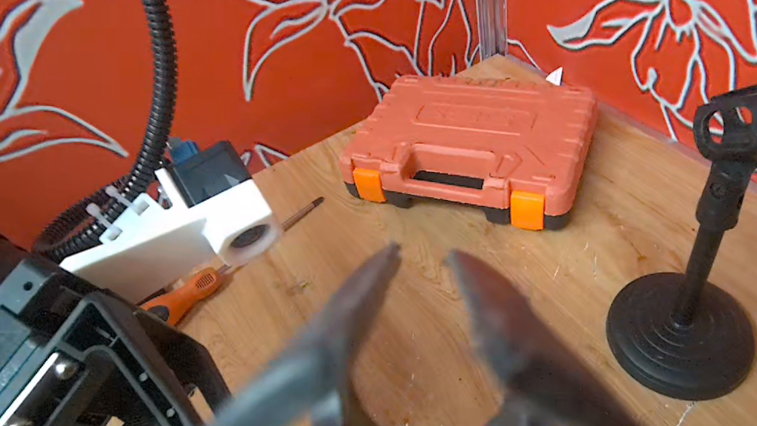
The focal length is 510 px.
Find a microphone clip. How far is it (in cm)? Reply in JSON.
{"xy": [684, 340], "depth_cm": 41.2}
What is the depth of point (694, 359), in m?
0.401
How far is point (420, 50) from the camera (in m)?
0.800
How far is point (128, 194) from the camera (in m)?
0.238
